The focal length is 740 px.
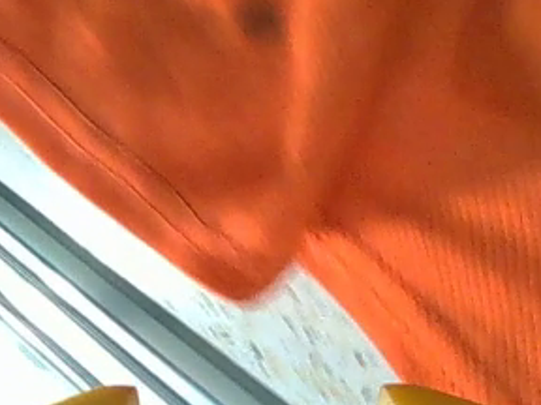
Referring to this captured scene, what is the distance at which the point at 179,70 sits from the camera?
15.0 cm

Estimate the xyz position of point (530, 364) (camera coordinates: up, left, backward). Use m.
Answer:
(-0.028, -0.046, -0.133)

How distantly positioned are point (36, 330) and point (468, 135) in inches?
8.62

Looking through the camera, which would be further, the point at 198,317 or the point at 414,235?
the point at 198,317

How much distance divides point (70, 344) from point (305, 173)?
17.0 cm

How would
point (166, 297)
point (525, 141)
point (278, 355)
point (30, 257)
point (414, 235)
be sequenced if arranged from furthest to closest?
1. point (30, 257)
2. point (166, 297)
3. point (278, 355)
4. point (414, 235)
5. point (525, 141)

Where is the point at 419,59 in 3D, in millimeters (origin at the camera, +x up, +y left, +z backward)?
(23, -24, -116)

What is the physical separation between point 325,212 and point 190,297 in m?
0.07

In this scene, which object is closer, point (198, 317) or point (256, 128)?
point (256, 128)

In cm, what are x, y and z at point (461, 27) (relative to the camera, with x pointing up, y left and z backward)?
(2.7, -2.9, -11.0)

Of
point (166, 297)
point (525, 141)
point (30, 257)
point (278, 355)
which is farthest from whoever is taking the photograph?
point (30, 257)

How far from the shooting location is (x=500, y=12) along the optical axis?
0.10 metres

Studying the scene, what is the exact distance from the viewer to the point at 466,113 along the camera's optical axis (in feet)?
0.38

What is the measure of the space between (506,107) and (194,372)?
0.467 ft

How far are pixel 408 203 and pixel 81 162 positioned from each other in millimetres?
76

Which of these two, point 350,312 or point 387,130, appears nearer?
point 387,130

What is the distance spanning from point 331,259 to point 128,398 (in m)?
0.07

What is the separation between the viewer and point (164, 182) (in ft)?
0.52

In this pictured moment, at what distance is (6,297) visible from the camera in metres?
0.29

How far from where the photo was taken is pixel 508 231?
0.403 feet

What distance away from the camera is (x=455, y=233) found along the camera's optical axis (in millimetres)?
130

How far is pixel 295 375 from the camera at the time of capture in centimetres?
19.0

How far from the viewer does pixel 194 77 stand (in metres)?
0.15
